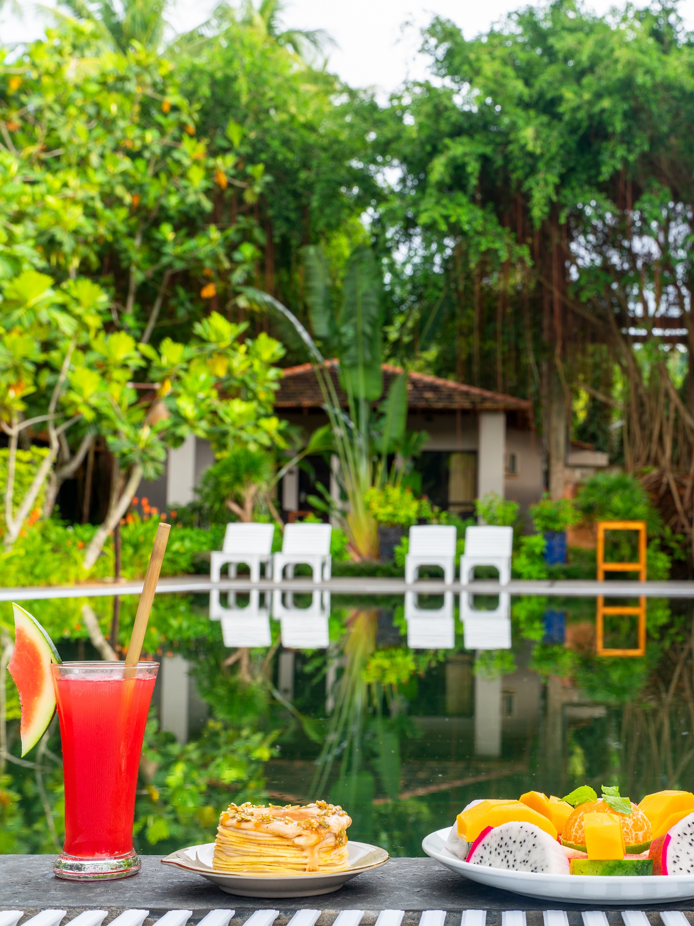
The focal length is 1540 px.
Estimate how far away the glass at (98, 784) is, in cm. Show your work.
Edge pixels: (107, 661), (104, 880)
True size ≈ 15.6 cm
Apparent size = sqrt((107 - 104)^2 + (880 - 661)^2) = 219 px
Depth = focal length * true size / apparent size = 1540 * 15.6 / 219 = 109.7 cm
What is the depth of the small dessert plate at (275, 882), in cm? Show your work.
Edge pixels: (162, 863), (389, 858)
True size ≈ 15.5 cm
Apparent size = sqrt((389 - 162)^2 + (863 - 858)^2) = 227 px
Depth = focal length * true size / apparent size = 1540 * 15.5 / 227 = 105.2 cm
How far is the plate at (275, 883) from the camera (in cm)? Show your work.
Edge pixels: (163, 863), (389, 858)
True size ≈ 15.5 cm
Apparent size = sqrt((389 - 163)^2 + (863 - 858)^2) = 226 px
Depth = focal length * true size / apparent size = 1540 * 15.5 / 226 = 105.6 cm
